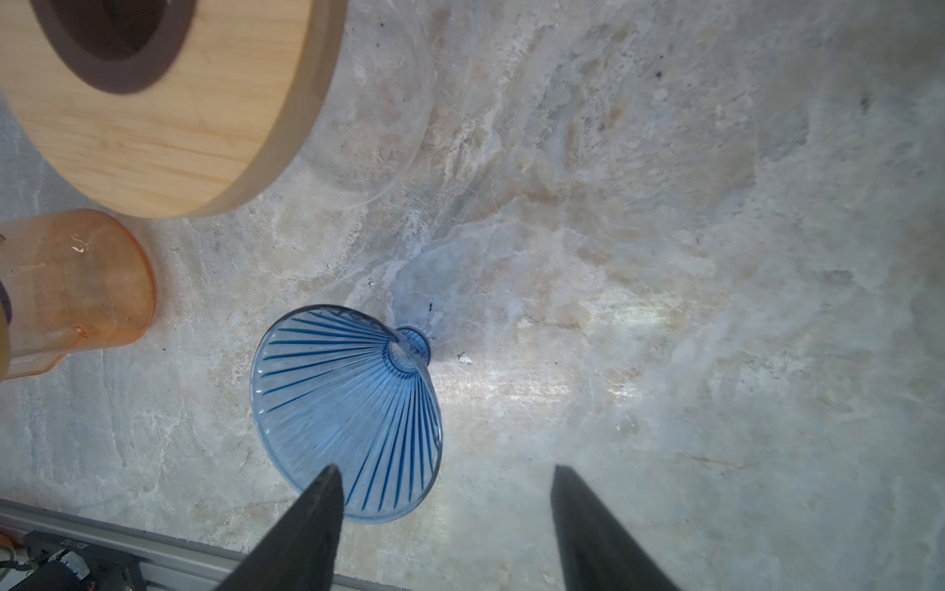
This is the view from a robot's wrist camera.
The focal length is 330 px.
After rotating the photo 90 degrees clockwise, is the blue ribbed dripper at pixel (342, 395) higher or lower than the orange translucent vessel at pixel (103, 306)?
lower
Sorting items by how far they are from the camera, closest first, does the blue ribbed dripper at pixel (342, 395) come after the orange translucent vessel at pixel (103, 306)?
no
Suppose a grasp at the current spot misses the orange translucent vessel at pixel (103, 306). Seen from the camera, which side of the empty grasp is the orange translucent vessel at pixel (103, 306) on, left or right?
left
